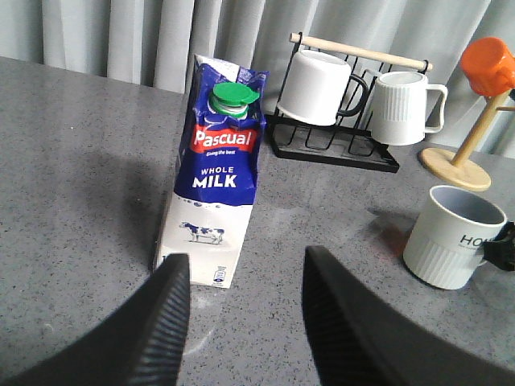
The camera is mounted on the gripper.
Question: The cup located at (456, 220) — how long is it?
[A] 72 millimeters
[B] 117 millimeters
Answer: B

